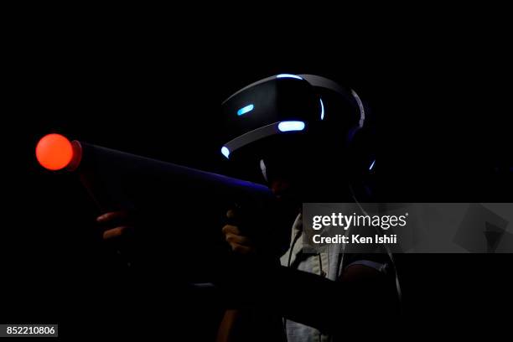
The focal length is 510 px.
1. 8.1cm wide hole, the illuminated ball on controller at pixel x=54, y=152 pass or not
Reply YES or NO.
YES
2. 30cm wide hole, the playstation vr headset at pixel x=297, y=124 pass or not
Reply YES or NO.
YES
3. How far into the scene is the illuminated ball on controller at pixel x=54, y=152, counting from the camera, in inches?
25.2in
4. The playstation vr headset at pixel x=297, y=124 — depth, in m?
0.850m
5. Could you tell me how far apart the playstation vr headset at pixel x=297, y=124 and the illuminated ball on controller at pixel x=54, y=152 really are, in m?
0.388m
